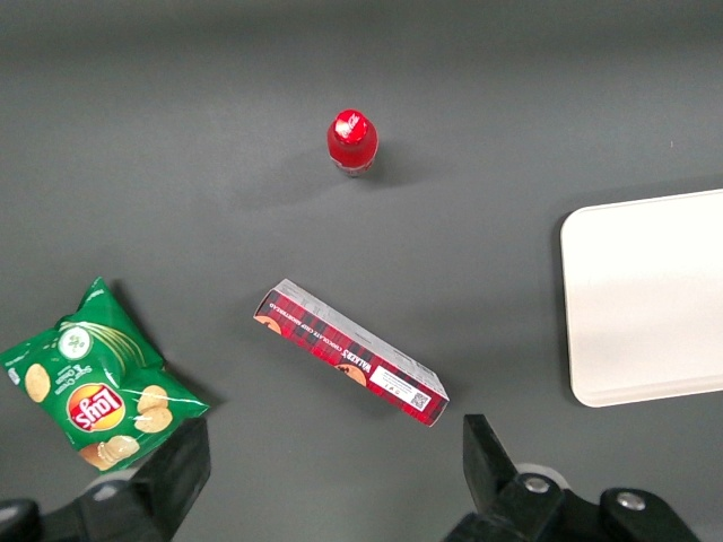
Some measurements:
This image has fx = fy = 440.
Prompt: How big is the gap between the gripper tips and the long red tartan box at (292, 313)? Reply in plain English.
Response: Distance from the claw tips to the long red tartan box at (292, 313) is estimated at 32.6 cm.

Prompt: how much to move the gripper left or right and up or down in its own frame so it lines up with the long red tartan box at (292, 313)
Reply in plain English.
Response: The in-plane displacement from the gripper axis to the long red tartan box at (292, 313) amounts to 6.6 cm left and 4.0 cm down.

